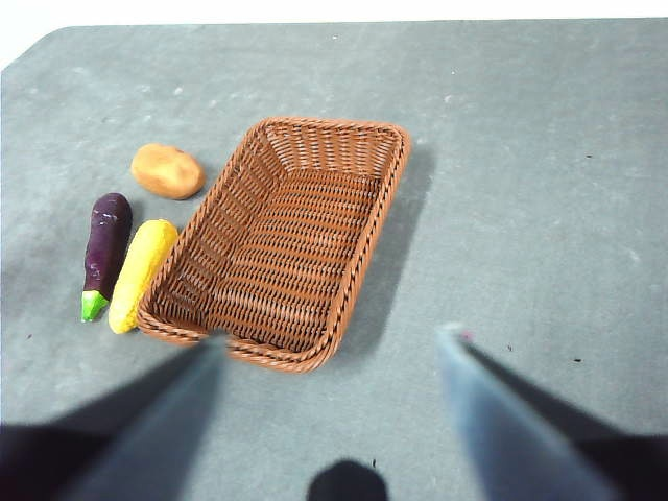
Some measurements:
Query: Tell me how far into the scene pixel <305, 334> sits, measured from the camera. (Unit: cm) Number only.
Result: 42.6
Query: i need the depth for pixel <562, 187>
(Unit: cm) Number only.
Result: 49.0
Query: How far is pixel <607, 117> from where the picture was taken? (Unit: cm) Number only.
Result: 53.6
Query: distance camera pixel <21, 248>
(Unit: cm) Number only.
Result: 57.3
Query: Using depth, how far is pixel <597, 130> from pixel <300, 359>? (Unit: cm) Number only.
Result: 41.8
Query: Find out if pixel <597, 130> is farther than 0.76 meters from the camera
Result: no
